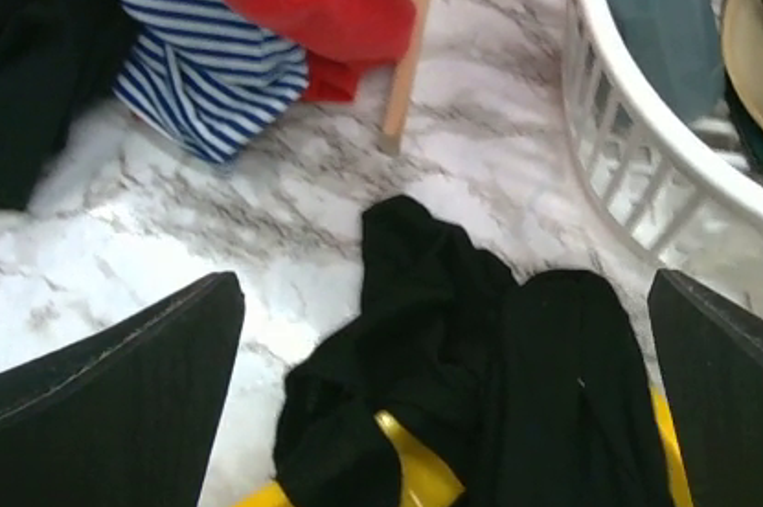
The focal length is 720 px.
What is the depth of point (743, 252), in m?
0.36
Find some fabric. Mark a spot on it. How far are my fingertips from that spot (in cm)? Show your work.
Where the fingertips would meet: pixel (442, 288), depth ≈ 14.9 cm
Fabric: pixel (517, 381), depth ≈ 33.4 cm
Ahead = object depth - fingertip depth = 33.4 - 14.9 = 18.5 cm
Right of the fingertips ≈ 2.7 cm
Down from the fingertips ≈ 6.7 cm
Straight-line distance = √(ahead² + right² + down²) = √(18.5² + 2.7² + 6.7²) = 19.9 cm
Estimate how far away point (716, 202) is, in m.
0.33
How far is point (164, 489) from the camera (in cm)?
11.2
